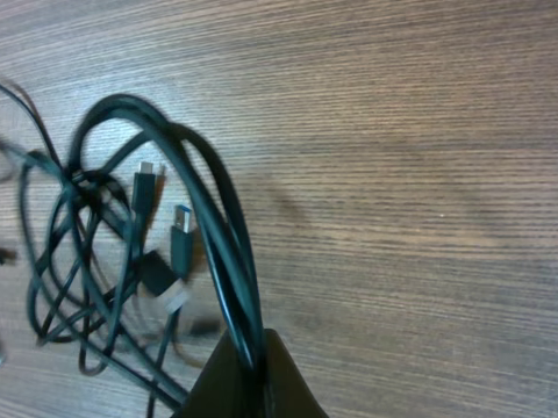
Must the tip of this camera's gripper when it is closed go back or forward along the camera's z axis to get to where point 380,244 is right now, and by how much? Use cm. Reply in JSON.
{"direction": "forward", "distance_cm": 9.9}

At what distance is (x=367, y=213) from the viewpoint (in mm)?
195

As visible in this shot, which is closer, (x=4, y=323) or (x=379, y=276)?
(x=379, y=276)

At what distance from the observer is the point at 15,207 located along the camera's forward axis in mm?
260

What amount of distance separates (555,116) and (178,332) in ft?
0.729

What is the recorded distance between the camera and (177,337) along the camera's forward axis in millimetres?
225

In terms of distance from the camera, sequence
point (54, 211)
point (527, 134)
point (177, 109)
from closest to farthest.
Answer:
point (527, 134), point (177, 109), point (54, 211)

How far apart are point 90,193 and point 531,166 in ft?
0.800

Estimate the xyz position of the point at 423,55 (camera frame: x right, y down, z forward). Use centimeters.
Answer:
(7.0, -7.5, 18.8)

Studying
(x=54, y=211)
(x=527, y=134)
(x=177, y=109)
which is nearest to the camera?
(x=527, y=134)

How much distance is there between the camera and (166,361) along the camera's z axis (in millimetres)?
227

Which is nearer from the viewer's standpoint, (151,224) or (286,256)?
(286,256)

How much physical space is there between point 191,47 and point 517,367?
23.8cm

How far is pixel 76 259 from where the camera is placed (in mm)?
244

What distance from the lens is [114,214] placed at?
0.233 metres

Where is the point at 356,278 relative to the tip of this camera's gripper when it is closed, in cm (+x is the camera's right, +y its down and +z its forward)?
(4.6, 0.1, 10.2)

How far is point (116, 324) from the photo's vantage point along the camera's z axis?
8.97 inches

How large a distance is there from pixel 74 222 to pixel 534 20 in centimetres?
27.0

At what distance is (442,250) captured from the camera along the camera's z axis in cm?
18.6

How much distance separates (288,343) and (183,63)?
174 mm

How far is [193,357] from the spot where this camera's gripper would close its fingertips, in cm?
14.5

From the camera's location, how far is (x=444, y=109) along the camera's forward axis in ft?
0.609

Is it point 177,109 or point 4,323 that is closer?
point 177,109

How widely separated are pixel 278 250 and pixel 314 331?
0.047 meters

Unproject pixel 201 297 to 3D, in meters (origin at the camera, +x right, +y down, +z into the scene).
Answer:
(-0.046, 0.053, 0.220)

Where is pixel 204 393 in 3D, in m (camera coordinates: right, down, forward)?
(-0.012, 0.030, 0.061)

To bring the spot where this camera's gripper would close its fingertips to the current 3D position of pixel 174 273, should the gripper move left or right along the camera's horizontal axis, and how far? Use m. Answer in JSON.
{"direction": "left", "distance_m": 0.056}
